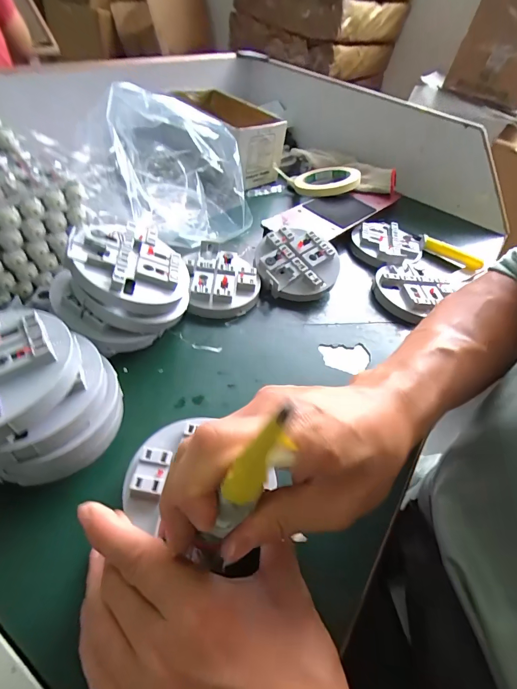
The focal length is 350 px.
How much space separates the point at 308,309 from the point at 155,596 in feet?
1.03

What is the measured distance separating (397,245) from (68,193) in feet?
1.36

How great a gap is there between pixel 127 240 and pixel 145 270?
0.04m

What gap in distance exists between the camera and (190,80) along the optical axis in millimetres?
675

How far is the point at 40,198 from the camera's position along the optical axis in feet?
1.05

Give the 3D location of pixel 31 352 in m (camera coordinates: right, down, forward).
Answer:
(-0.138, 0.005, 0.215)

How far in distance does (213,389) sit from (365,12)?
1671mm

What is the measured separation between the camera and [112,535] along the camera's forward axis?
18.6 centimetres

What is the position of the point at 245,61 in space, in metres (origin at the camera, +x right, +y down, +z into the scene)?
(-0.026, -0.561, 0.699)

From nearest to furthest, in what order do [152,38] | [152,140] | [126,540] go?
[126,540] < [152,140] < [152,38]

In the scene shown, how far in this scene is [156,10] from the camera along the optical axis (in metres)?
1.64

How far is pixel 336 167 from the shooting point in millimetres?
615

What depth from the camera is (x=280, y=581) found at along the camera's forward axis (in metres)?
0.20

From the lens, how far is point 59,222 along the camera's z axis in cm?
34.4

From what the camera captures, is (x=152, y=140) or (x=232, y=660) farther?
(x=152, y=140)

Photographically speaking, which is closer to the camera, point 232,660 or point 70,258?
point 232,660

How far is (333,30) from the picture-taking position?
1.24m

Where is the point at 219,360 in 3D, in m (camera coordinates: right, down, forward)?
(-0.038, 0.016, 0.343)

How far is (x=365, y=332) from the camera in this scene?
402 mm

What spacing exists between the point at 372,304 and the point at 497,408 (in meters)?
0.21

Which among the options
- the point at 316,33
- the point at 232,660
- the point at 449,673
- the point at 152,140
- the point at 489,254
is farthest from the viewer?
the point at 316,33

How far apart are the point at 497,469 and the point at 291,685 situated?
18.3cm

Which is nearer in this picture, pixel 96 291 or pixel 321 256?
pixel 96 291
